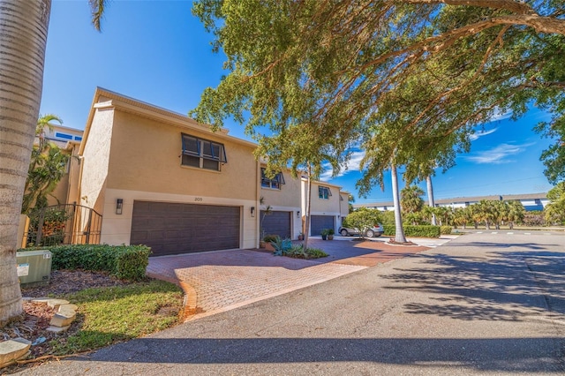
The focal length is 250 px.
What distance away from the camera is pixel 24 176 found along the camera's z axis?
12.3 feet

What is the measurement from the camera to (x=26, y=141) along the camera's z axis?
12.1ft

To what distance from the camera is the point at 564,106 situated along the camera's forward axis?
7.04 metres

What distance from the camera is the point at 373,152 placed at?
7.84 meters

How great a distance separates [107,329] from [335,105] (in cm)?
710

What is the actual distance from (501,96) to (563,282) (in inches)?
228

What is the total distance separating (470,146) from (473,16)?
402 cm

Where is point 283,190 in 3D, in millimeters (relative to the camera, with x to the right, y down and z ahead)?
(103, 171, 19031)

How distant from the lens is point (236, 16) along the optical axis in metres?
4.26

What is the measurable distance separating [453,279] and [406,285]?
2.06 metres

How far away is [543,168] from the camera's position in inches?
363

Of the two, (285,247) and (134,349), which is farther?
(285,247)

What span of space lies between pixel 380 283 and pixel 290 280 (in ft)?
8.46

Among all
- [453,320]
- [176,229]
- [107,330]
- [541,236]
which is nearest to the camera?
[107,330]

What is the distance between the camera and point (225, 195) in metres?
12.7

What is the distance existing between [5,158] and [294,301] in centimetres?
540

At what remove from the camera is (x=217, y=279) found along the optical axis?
714 centimetres

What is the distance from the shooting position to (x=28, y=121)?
3.71 meters

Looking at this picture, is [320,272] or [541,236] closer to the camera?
[320,272]

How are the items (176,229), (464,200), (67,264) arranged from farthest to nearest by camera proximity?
(464,200) → (176,229) → (67,264)

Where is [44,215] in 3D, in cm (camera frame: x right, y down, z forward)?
(-939, 110, 969)

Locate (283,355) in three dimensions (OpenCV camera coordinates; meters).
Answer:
(0.02, 2.14, 3.14)

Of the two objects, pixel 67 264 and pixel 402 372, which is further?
pixel 67 264
